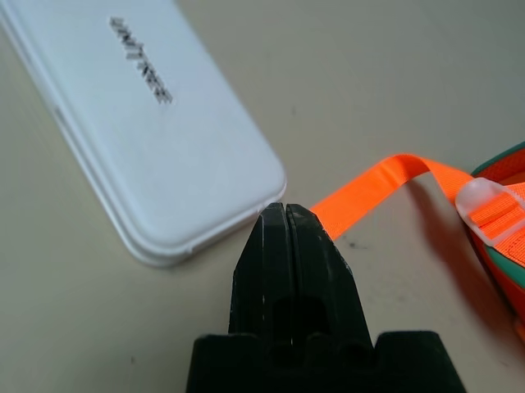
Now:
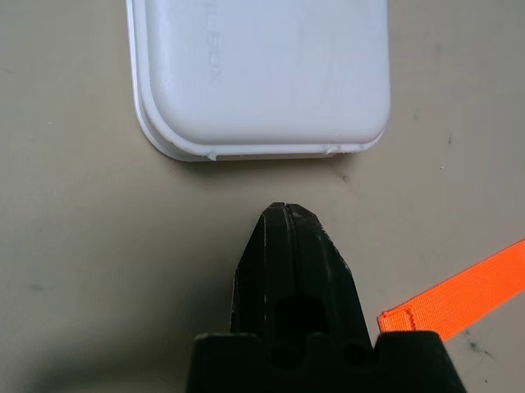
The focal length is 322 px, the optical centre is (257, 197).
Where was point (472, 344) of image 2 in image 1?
[351, 244]
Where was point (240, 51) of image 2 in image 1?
[111, 93]
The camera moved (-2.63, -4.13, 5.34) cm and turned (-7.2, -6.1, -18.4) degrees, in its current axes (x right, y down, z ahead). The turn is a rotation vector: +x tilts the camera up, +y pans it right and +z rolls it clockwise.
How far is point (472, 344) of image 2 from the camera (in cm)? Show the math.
Match in image 1: (351, 244)
Lens distortion: small
With the camera's turn undone = (351, 244) rotated by (7.2, 6.1, 18.4) degrees = (373, 238)
Shift in y = 238 - 344 = -106 px
Pixels from centre = 238 - 197 = 41 px
Depth = (focal length × move down - pixels from centre × move ahead) / shift = (322 × (-4.13) - 41 × 5.34) / (-106) = (-1329.86 - 218.94) / (-106) = -1548.8 / (-106) = 14.6 cm
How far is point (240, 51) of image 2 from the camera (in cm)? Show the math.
Match in image 1: (111, 93)
Lens distortion: small
With the camera's turn undone = (111, 93) rotated by (7.2, 6.1, 18.4) degrees = (190, 14)
Shift in x = 190 - 240 = -50 px
Pixels from centre = 190 - 257 = -67 px
Depth = (focal length × move right - pixels from centre × move ahead) / shift = (322 × (-2.63) - (-67) × 5.34) / (-50) = (-846.86 - (-357.78)) / (-50) = -489.08 / (-50) = 9.8 cm
